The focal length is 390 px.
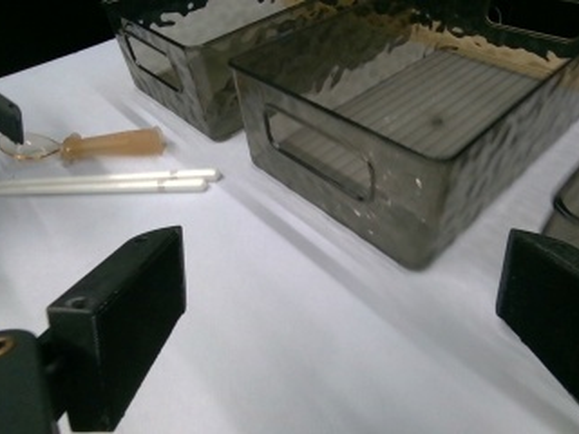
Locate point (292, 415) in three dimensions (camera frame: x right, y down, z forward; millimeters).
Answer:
(1, 83, 165)

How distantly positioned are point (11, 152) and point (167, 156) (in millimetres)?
125

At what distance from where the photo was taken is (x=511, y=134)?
189 mm

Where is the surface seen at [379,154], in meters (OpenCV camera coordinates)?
(0.041, -0.028, 0.177)

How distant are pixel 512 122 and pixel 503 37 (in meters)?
0.221

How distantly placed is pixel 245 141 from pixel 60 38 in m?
0.376

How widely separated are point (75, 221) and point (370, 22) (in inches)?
10.31

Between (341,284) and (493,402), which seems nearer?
(493,402)

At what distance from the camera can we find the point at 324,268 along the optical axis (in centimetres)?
21.6

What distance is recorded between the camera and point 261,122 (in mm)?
244

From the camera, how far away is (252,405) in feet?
0.557

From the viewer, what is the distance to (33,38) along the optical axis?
19.68 inches

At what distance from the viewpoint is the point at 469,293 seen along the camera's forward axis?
0.640 feet

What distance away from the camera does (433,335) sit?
0.182m

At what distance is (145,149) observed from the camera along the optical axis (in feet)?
1.002

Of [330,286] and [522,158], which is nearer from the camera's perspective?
[330,286]

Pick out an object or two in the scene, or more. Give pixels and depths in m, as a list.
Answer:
- tan-handled spoon [104, 143]: 0.309 m
- chopsticks [73, 187]: 0.290 m

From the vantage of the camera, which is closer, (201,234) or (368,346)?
(368,346)
